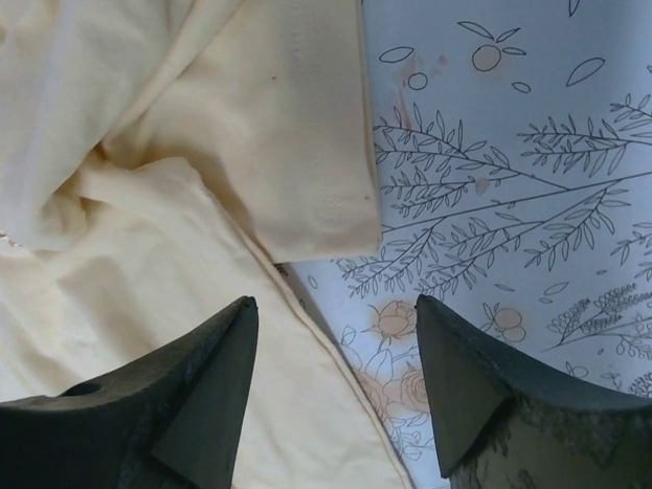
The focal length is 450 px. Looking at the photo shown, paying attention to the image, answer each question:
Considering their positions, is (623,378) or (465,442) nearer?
(465,442)

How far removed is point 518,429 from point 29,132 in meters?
0.17

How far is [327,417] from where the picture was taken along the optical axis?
22.7cm

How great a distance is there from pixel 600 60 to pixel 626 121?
21 millimetres

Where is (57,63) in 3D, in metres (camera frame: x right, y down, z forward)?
(-0.080, -0.054, 0.137)

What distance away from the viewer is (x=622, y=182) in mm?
144

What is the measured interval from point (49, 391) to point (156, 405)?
0.27 meters

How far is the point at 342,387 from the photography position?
216 millimetres

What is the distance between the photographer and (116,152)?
0.607ft

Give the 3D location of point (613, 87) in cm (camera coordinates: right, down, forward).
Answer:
(8.8, -4.8, 13.4)

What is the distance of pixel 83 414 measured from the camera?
0.167ft

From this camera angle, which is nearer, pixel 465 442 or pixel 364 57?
pixel 465 442

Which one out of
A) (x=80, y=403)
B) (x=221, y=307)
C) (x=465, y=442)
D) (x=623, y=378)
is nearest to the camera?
(x=80, y=403)

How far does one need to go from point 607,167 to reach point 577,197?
0.01 metres

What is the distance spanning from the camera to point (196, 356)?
0.09m

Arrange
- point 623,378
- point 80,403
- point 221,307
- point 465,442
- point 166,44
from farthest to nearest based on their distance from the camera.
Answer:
point 221,307
point 623,378
point 166,44
point 465,442
point 80,403

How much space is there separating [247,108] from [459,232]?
0.304 ft

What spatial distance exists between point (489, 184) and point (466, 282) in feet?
0.13

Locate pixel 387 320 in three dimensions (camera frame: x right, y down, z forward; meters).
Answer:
(0.027, 0.033, 0.194)

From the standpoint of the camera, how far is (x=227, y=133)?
179 mm

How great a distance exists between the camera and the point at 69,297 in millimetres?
228

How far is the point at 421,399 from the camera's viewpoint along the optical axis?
0.678ft

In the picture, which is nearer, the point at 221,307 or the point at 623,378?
the point at 623,378
